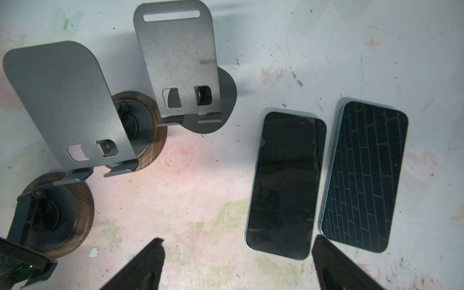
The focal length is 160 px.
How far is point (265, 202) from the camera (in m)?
0.182
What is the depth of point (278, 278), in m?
0.180
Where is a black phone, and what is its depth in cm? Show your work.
Location: (287, 174)
Opposite edges: (254, 180), (318, 190)
Size in pixels = √((318 − 254)² + (190 − 180)²) = 65 px
Physical size ≈ 7.0 cm
Distance from the camera = focal length × physical size / size in pixels = 160 × 7.0 / 65 = 17.2 cm
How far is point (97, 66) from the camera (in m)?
0.123
